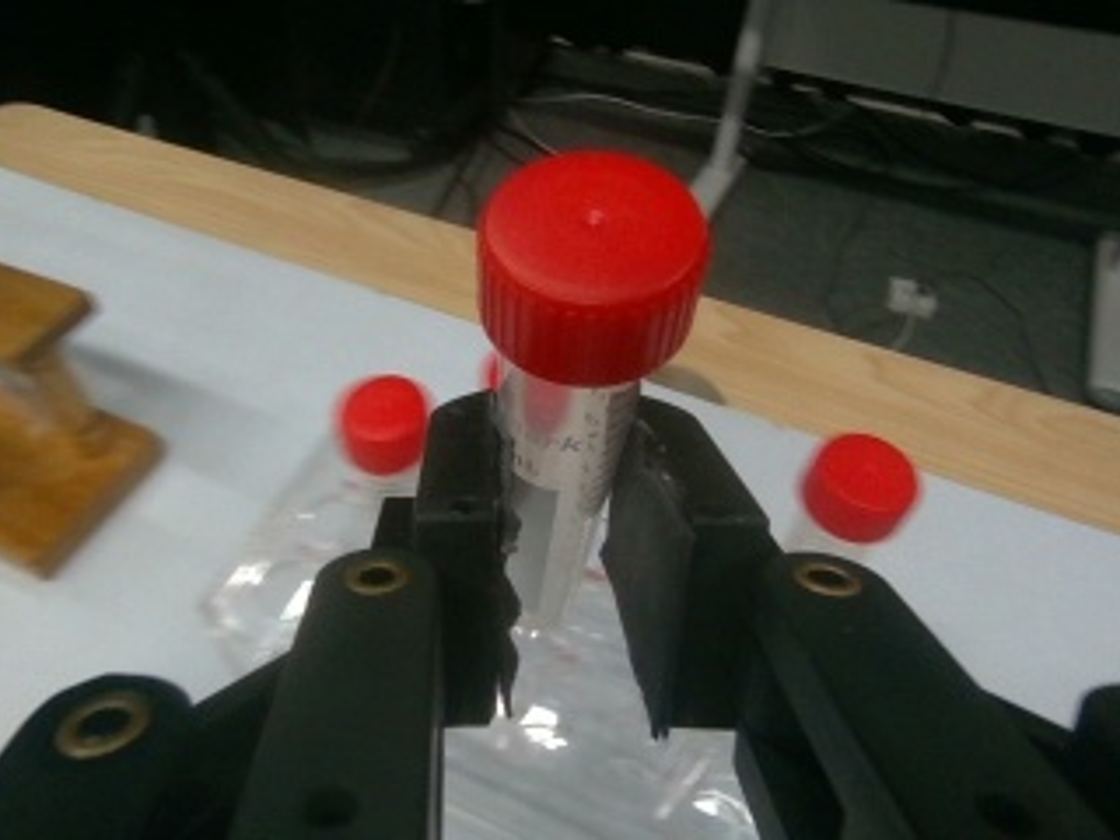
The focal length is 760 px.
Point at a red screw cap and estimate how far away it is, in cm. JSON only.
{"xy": [383, 407], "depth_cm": 16.1}
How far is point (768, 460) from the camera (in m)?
0.32
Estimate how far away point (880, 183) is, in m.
1.62
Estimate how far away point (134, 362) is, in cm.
35.6
